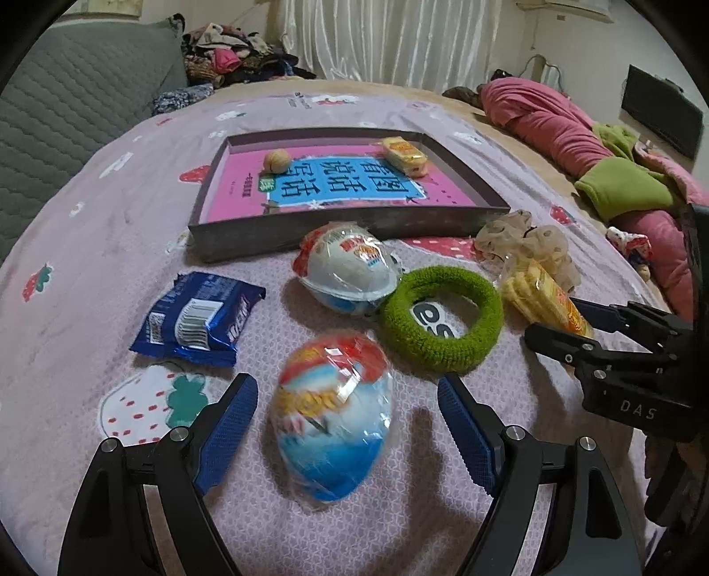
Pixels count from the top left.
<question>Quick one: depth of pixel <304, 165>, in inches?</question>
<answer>Looks like 12.1 inches.</answer>
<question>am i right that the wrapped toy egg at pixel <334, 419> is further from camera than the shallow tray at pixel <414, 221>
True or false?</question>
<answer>False</answer>
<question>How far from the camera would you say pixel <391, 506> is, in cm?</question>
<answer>It's 9.5 centimeters away.</answer>
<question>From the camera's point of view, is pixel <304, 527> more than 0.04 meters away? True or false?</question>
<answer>True</answer>
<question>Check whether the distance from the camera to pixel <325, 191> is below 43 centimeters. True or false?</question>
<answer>True</answer>
